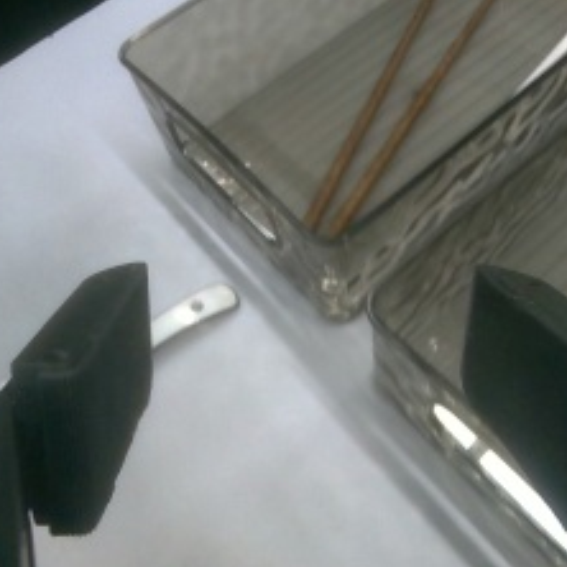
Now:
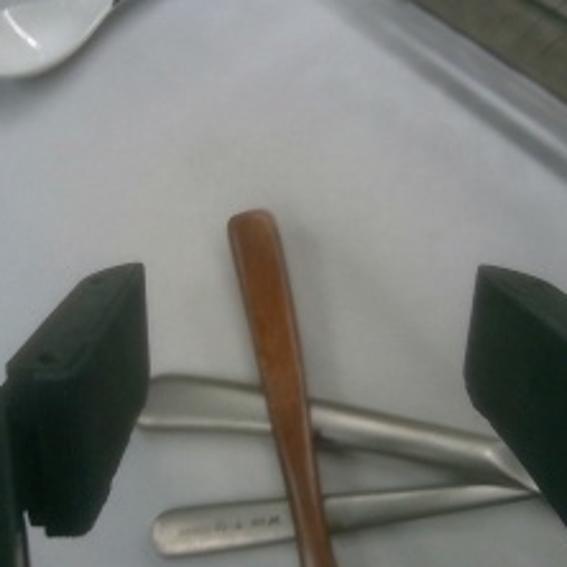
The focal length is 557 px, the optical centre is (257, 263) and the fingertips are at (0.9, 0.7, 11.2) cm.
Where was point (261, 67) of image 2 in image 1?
[252, 460]
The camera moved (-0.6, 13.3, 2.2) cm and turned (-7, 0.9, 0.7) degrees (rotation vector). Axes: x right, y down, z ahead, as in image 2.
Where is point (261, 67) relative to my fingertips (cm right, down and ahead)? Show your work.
In image 1: (252, 460)
Lens distortion: small
With the camera's turn undone = (252, 460) rotated by (7, -0.9, -0.7) degrees = (245, 386)
Parallax in y = 386 - 67 = 319 px
Pixels from centre = 386 - 263 = 123 px
Depth = (focal length * move down - pixels from centre * move ahead) / parallax = (557 * 13.3 - 123 * 2.2) / 319 = (7408.1 - 270.6) / 319 = 7137.5 / 319 = 22.4 cm
Right of the camera = (x - centre x) * depth / focal length = (261 - 257) * 22.4 / 557 = 0.2 cm
Down from the camera = (y - centre y) * depth / focal length = (67 - 263) * 22.4 / 557 = -7.9 cm
From the fingertips = (right, down, depth) - fingertips = (0.2, -7.9, 22.4) - (0.9, 0.7, 11.2) = (-0.7, -8.6, 11.2) cm
If I closed now, would that point be between the fingertips? no
